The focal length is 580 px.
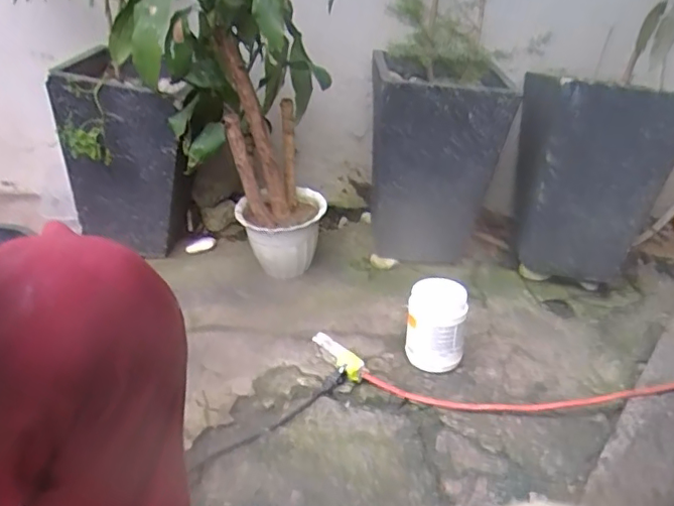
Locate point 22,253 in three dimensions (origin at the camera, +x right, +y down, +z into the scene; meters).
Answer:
(-0.164, 0.000, 0.301)

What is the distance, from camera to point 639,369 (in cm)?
101.9

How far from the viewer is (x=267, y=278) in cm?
129.2

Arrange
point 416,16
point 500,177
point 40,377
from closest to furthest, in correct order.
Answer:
point 40,377
point 416,16
point 500,177

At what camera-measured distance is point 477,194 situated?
119.1 cm

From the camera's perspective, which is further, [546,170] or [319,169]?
[319,169]

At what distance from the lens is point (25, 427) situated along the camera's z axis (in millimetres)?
294

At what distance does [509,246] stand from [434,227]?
20.6cm

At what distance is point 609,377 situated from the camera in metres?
1.014

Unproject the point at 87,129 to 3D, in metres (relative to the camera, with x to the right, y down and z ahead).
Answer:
(-0.473, -0.233, 1.093)

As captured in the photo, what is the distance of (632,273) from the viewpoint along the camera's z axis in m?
1.344

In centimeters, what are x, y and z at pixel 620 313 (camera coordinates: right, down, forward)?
(58.2, 12.5, 118.7)

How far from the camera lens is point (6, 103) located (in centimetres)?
143.3

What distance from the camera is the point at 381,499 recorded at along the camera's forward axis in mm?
749

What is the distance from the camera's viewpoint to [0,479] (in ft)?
1.027

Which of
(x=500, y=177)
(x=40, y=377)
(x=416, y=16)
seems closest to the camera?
(x=40, y=377)

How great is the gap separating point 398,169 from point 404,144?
5.8 cm

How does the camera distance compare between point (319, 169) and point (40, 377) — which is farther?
point (319, 169)

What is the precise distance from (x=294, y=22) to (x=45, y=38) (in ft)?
2.104

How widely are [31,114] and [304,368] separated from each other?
38.65 inches

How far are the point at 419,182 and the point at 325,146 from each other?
0.343 m

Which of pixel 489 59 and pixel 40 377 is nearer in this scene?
pixel 40 377

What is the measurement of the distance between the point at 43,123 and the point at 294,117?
2.269ft
